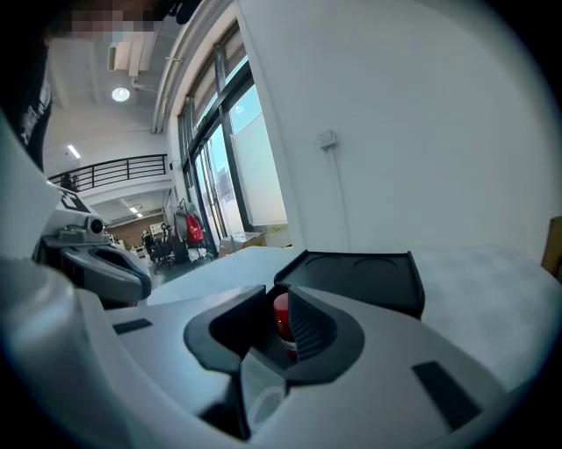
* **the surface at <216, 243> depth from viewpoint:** 108.5 inches.
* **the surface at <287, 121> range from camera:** 27.5 inches.
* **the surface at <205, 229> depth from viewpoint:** 109.5 inches.
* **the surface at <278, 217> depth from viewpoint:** 56.0 inches.
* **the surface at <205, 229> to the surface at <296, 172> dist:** 107.9 inches.
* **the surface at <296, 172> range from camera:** 30.1 inches.
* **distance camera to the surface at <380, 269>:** 7.7 inches.
